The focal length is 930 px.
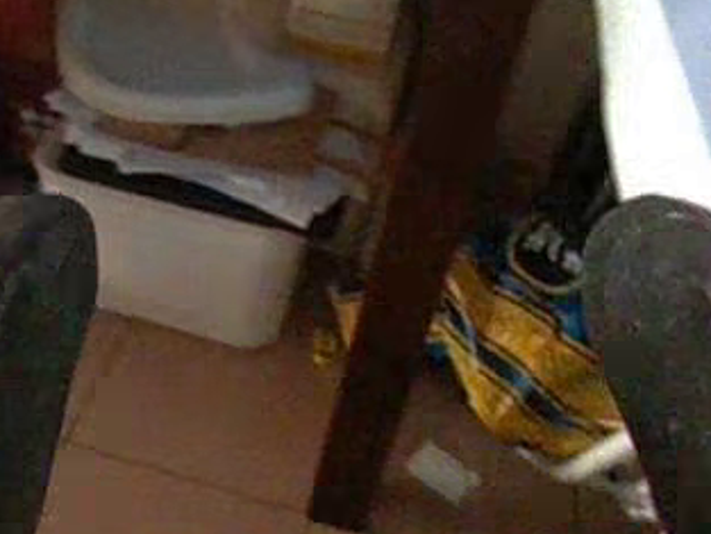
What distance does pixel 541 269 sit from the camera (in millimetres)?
963

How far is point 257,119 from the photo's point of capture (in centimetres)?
98.9

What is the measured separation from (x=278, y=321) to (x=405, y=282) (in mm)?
357

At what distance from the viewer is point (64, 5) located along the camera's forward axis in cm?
104.9

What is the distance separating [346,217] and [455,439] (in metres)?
0.278

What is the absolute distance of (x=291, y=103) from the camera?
3.287 ft

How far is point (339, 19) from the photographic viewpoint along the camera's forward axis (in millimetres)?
1070

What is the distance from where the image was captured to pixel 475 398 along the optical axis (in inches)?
37.06

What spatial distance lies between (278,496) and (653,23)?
0.750 metres

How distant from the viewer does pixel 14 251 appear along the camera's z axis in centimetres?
8.0

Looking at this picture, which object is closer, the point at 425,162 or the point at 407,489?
the point at 425,162

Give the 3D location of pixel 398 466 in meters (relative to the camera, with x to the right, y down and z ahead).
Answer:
(0.044, 0.213, 1.020)

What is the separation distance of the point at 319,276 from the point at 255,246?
0.182 meters

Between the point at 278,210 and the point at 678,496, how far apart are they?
2.867 feet

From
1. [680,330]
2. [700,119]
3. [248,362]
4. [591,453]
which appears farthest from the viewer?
[248,362]

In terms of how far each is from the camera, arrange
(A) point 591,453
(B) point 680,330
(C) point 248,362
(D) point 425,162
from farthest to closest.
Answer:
(C) point 248,362 → (A) point 591,453 → (D) point 425,162 → (B) point 680,330

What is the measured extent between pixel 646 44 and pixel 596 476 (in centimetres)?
62.5

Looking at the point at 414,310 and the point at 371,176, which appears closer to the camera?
the point at 414,310

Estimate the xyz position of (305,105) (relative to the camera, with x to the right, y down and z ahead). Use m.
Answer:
(-0.055, -0.177, 1.012)

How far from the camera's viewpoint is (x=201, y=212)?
95.5 centimetres

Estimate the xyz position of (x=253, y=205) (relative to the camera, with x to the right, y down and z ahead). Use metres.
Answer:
(-0.106, -0.064, 0.957)

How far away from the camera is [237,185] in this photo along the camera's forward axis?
3.088ft

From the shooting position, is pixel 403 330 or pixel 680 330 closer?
pixel 680 330
